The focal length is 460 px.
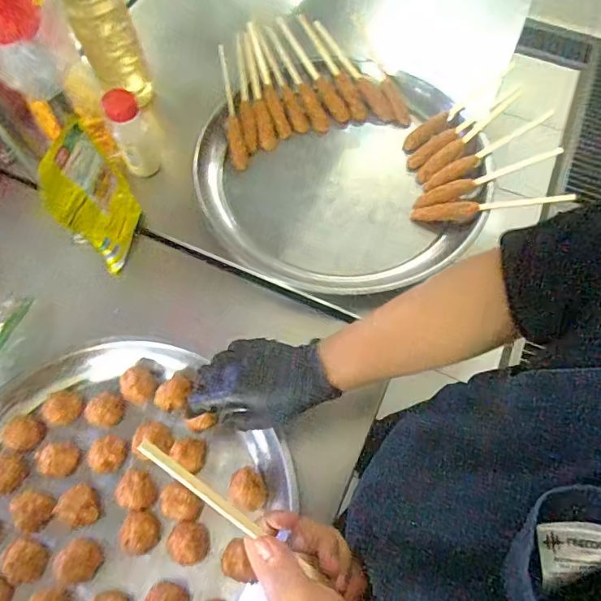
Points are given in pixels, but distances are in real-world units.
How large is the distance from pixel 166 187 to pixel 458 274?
1.647 ft

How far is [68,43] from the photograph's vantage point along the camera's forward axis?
532 mm

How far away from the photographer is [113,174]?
623mm

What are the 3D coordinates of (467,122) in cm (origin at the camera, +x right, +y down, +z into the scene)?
(26.1, -27.9, 71.3)

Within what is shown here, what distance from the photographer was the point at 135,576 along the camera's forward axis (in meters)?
0.493

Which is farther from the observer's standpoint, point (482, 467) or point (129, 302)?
point (129, 302)

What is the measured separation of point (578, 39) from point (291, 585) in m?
2.865

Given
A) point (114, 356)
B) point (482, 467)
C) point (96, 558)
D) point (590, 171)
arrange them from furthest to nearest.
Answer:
1. point (590, 171)
2. point (114, 356)
3. point (96, 558)
4. point (482, 467)

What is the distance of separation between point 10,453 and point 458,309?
51.9cm

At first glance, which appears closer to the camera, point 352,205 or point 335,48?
point 352,205

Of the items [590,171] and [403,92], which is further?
[590,171]

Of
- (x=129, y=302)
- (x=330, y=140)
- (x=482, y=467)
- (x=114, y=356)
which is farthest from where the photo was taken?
(x=330, y=140)

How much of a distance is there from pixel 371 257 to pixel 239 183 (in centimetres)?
22.7

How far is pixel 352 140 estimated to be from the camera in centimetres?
75.0

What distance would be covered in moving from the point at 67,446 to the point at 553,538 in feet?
1.658

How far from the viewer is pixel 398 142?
737 mm

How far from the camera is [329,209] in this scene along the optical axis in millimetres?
693

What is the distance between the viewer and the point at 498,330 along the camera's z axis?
42.2 cm

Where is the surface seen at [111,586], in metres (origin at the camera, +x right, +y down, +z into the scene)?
(-0.200, 0.304, 0.484)

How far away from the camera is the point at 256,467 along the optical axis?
1.717 feet

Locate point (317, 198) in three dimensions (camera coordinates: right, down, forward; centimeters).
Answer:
(2.7, -15.7, 70.0)

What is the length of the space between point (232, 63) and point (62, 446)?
615 mm

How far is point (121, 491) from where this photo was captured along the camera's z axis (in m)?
0.497
